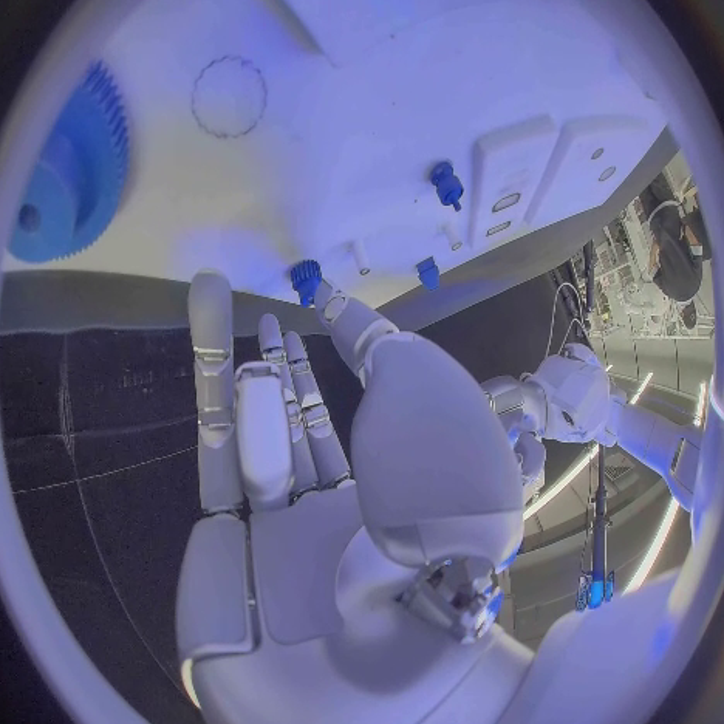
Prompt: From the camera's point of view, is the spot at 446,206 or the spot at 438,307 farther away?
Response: The spot at 438,307

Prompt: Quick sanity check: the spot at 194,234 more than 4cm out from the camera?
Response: Yep

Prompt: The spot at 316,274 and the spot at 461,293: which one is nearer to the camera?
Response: The spot at 316,274

